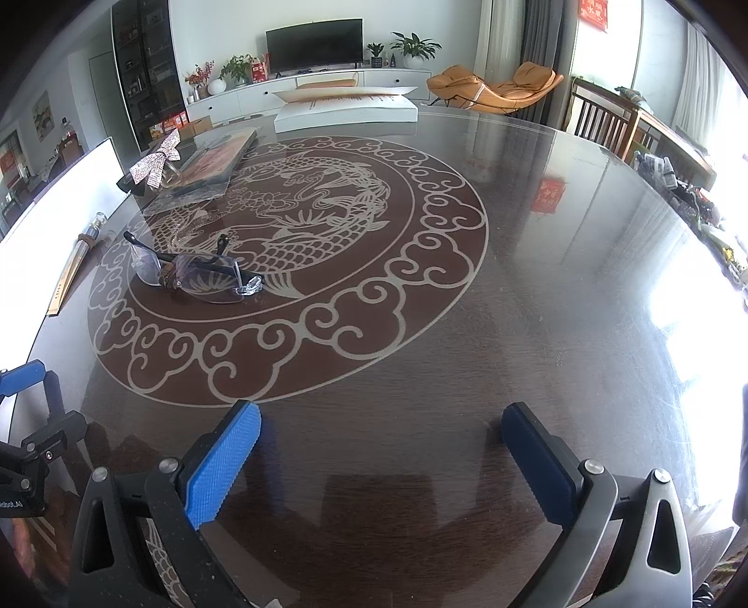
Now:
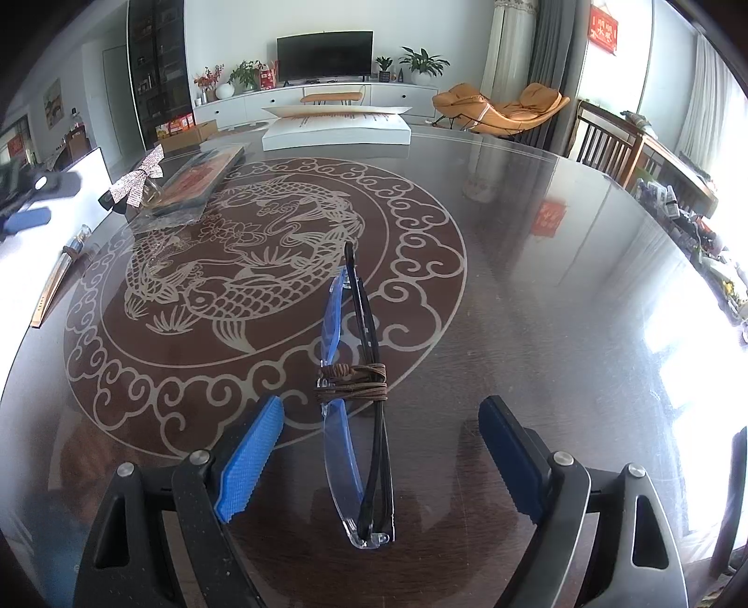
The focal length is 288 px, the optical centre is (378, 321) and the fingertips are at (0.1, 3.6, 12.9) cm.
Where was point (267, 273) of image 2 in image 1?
[305, 231]
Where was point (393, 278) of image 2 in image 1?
[424, 230]
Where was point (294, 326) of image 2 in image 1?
[339, 273]
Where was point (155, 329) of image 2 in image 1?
[193, 291]
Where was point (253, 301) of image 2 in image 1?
[295, 255]
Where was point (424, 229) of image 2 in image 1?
[444, 191]
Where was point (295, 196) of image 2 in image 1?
[318, 168]
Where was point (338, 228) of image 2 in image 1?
[366, 192]
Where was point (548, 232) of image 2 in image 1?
[548, 208]
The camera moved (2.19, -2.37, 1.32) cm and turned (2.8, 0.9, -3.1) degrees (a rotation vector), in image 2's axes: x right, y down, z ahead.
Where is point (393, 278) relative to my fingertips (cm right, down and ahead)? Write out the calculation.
Same point in image 1: (424, 230)
Lens distortion: too large to triangulate
Estimated depth ≈ 17.6 cm
Right of the camera = (x - centre x) * depth / focal length = (393 - 378) * 17.6 / 288 = 0.9 cm
Down from the camera = (y - centre y) * depth / focal length = (278 - 321) * 17.6 / 288 = -2.6 cm
Offset = (right, down, depth) - fingertips = (0.9, -2.6, 17.6) - (0.1, 3.6, 12.9) = (0.8, -6.2, 4.7) cm
Is that point where the fingertips would close? no
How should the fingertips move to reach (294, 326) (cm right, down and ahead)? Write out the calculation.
Same point in image 1: (339, 273)
Lens distortion: small
With the camera's turn undone = (339, 273) rotated by (-2.8, -0.9, 3.1) degrees = (337, 285)
Shift in x = 337 - 294 = 43 px
Pixels from centre = 337 - 378 = -41 px
Depth = (focal length * move right - pixels from centre * move ahead) / shift = (288 * 2.19 - (-41) * 1.32) / 43 = (630.72 - (-54.12)) / 43 = 684.84 / 43 = 15.9 cm
Right of the camera ≈ -4.8 cm
Down from the camera ≈ 0.3 cm
Offset = (right, down, depth) - fingertips = (-4.8, 0.3, 15.9) - (0.1, 3.6, 12.9) = (-4.9, -3.3, 3.0) cm
Is that point where the fingertips would close? no
